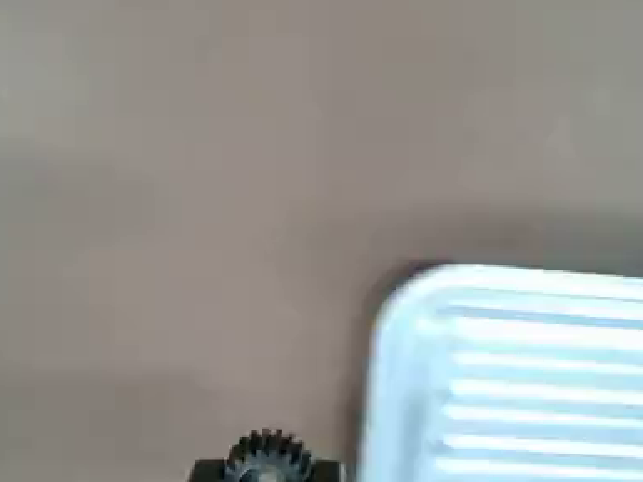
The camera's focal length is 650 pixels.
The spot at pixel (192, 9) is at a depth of 20.9 centimetres.
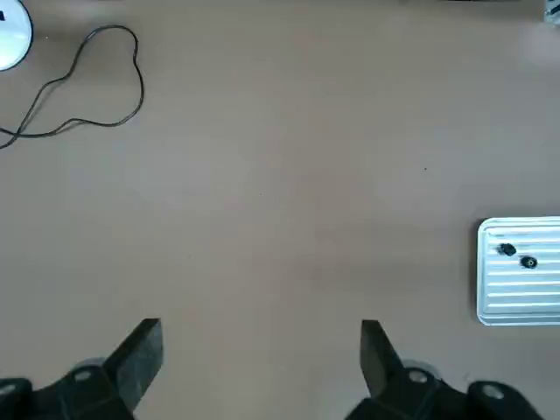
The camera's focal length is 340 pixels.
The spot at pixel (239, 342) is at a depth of 62.7 centimetres.
